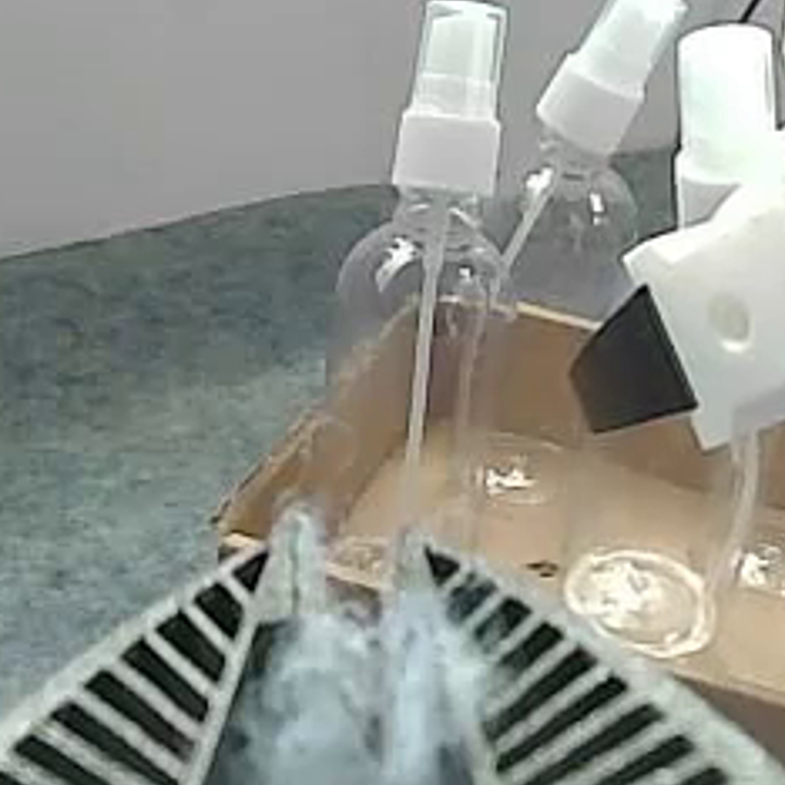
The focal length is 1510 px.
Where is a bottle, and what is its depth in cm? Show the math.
Pixel: (421, 276)
Opposite edges: (341, 278), (507, 298)
Size in pixels = √((507 − 341)² + (298 − 278)²) = 167 px
Real size ≈ 3.9 cm
Depth = focal length × real size ÷ size in pixels = 1510 × 3.9 ÷ 167 = 35.3 cm
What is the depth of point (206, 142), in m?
0.567
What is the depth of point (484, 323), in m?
0.350
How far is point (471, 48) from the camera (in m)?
0.325
